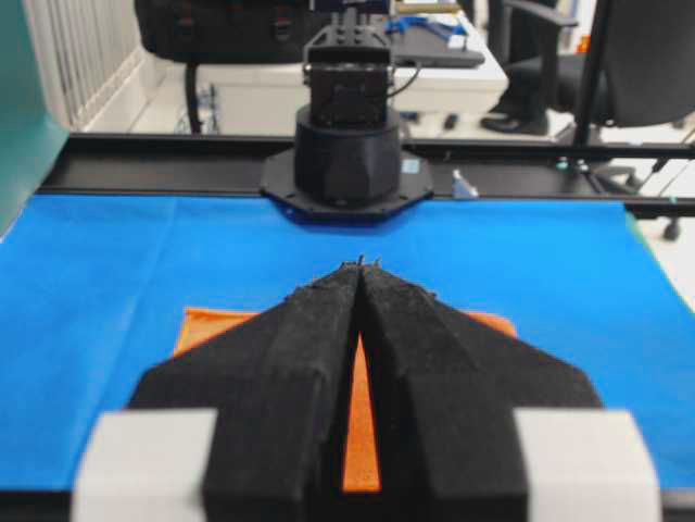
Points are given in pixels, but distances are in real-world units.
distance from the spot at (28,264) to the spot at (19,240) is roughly 5.7 centimetres
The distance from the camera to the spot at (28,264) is 69.7 centimetres.
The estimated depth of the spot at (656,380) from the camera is 56.0 centimetres.
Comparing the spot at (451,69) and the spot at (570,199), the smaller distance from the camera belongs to the spot at (570,199).
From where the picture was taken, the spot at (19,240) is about 73.8 centimetres away.
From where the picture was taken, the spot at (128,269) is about 69.3 centimetres away.
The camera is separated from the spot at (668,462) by 48.4 centimetres.
